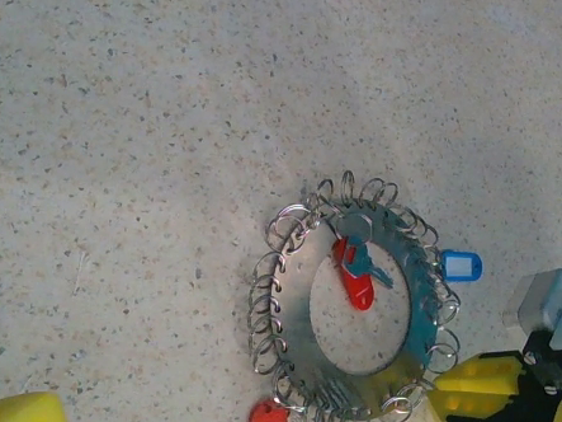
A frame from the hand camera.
[request] Which lies at the greater depth: the spot at (497, 217) or the spot at (95, 17)?
[reply] The spot at (497, 217) is farther.
[request] What's the depth of the blue key at pixel (357, 258) in this frame?
[reply] Maybe 30.9 cm.
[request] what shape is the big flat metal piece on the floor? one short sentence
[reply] it's a flat, roundish ring with a big open hole in the middle.
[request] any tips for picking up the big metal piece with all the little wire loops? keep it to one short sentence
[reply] grip it firmly by the flat metal band and lift slowly so the loops don't snag.
[request] I need the actual distance from the spot at (72, 104) to the blue key at pixel (357, 258), not the on-screen one.
[reply] 18.1 cm
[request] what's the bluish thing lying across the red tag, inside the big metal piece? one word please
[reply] key
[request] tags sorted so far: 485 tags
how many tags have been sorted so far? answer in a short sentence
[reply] 485 tags have been sorted so far.
[request] distance camera the spot at (72, 104)
[reply] 24.1 cm.
